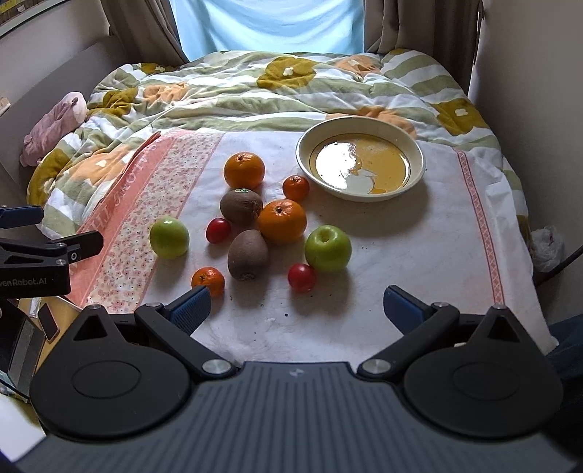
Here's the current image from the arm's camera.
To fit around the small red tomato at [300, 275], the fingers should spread 3.0 centimetres.
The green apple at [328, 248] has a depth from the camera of 28.5 centimetres.
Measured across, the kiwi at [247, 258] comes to 4.8 centimetres.
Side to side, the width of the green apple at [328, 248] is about 5.0 centimetres.
